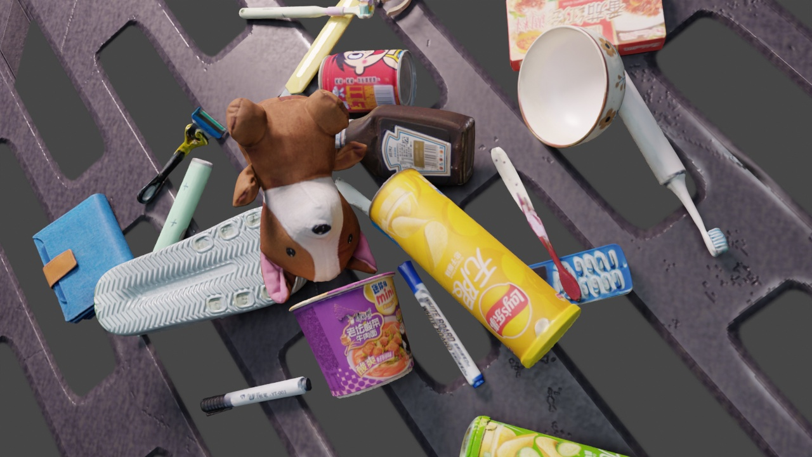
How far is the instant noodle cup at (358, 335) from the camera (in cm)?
57.2
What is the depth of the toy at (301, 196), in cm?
57.0
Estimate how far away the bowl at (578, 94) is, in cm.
56.7
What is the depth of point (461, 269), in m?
0.52
